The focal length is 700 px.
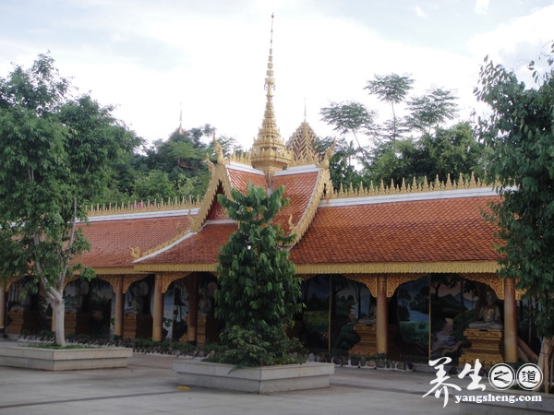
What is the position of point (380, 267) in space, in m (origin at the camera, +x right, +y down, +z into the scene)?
(2.52, 1.46, 16.95)

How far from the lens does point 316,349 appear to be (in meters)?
21.4

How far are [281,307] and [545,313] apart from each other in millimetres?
4997

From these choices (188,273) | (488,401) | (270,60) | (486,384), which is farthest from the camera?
(270,60)

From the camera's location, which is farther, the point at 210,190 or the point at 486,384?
the point at 210,190

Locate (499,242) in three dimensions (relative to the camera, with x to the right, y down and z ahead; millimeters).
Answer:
(5104, 796, 16094)

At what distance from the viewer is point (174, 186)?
51938mm

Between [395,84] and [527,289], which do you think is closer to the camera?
[527,289]

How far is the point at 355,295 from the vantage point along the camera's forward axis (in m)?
20.8

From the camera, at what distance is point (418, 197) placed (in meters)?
19.5

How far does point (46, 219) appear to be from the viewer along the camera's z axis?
655 inches

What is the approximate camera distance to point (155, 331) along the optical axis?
21.4 metres

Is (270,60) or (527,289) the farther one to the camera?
(270,60)

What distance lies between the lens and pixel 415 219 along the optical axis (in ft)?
61.1

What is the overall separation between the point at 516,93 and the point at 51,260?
11.4 m

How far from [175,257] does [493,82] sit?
12.0 m

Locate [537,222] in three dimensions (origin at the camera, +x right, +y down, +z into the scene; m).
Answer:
(3.88, 0.23, 10.41)

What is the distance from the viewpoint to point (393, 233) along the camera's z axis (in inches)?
716

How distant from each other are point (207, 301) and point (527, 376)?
1334 centimetres

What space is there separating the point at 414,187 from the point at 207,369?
8.97m

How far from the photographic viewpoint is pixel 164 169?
5738cm

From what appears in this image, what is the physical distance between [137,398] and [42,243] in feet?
21.8

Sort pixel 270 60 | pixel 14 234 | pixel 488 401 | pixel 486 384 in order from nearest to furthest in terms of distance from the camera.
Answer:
pixel 488 401
pixel 486 384
pixel 14 234
pixel 270 60
